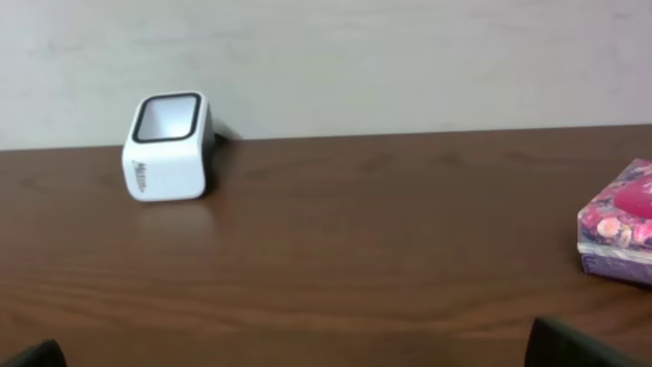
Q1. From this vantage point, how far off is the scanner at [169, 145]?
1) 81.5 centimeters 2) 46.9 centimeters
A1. 2) 46.9 centimeters

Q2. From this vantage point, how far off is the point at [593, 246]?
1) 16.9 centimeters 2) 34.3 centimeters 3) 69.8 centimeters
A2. 2) 34.3 centimeters

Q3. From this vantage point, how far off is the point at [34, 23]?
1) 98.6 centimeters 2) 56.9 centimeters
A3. 2) 56.9 centimeters

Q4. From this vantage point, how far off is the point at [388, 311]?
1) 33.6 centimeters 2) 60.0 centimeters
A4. 1) 33.6 centimeters

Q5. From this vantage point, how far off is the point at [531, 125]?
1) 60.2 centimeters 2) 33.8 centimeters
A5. 1) 60.2 centimeters

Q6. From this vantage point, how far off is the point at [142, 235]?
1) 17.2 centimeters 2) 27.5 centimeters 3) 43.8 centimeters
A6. 3) 43.8 centimeters

